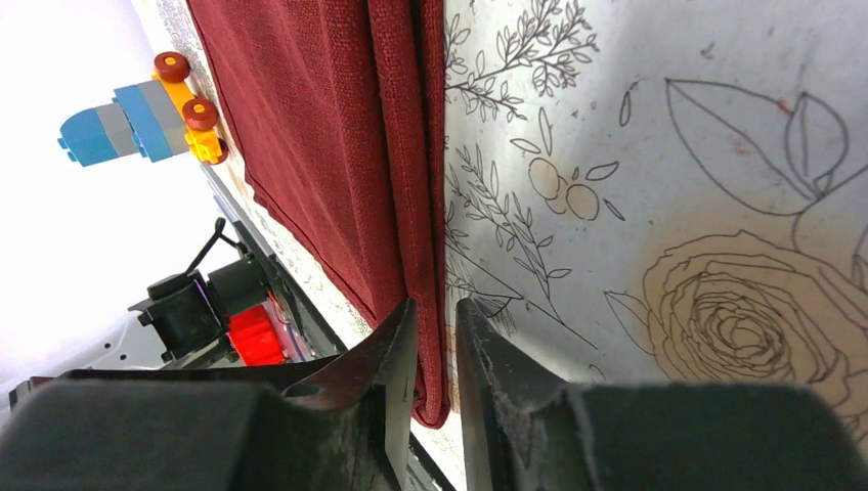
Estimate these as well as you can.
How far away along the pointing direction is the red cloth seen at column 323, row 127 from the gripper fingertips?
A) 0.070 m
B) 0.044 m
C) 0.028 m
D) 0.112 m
A

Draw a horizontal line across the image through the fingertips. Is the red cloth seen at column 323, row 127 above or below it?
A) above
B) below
A

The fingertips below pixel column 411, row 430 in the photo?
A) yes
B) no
B

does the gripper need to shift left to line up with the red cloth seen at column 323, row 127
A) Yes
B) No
A

